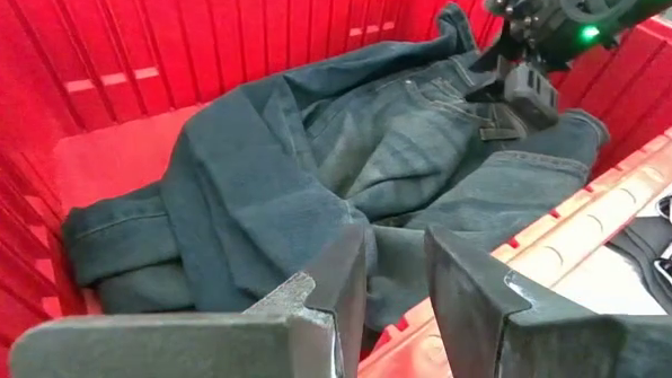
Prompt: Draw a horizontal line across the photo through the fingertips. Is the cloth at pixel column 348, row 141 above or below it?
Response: In the photo, the cloth at pixel column 348, row 141 is above the fingertips.

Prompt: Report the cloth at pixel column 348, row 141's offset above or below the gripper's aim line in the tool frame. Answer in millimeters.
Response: Move 43 mm down.

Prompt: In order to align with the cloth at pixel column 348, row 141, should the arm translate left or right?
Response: Left, no doubt.

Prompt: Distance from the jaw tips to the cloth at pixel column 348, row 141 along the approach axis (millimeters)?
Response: Still 290 mm.

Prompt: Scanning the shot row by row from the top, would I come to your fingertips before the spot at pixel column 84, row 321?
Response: Yes.

